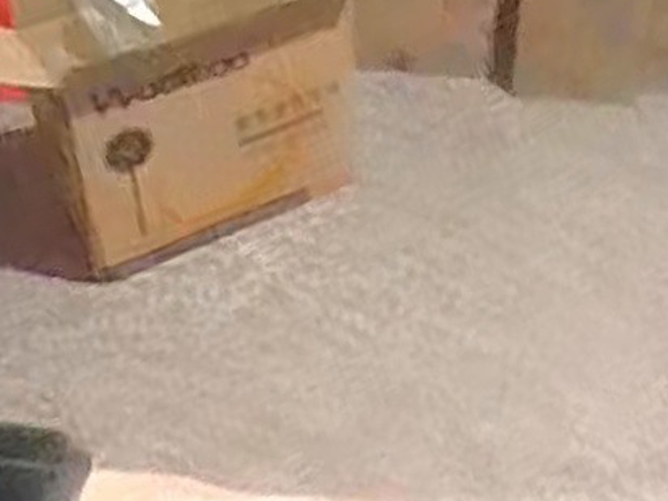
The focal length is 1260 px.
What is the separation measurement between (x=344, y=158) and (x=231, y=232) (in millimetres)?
196

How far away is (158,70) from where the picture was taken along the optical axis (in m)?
1.587

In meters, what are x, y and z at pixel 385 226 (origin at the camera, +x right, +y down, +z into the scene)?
(0.073, -0.035, 1.790)

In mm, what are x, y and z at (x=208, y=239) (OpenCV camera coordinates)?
(-178, -17, 1805)

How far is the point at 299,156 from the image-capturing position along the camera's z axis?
178.4cm

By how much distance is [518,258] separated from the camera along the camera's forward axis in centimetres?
172.5

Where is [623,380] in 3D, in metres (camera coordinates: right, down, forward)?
(0.363, 0.163, 1.571)

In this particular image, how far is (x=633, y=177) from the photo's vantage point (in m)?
1.818

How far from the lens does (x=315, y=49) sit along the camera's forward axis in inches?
65.40

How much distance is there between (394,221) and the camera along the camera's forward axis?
1.808m

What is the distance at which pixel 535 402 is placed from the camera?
1.561 metres

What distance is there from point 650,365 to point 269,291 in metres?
0.518

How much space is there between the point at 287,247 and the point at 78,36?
16.45 inches

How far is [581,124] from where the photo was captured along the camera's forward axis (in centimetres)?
191.4

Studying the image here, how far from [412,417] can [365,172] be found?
448mm

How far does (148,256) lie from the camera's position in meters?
1.762

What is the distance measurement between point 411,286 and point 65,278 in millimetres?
478

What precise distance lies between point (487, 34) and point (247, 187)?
1.539ft
